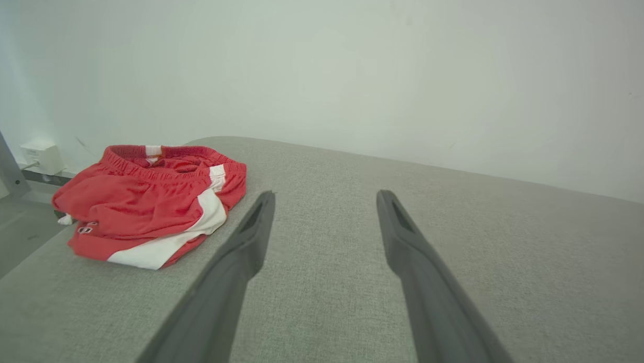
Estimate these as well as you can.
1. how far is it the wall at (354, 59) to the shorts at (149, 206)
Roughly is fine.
approximately 49 cm
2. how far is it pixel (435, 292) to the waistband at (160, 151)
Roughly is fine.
approximately 40 cm
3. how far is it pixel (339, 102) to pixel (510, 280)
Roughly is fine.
approximately 49 cm
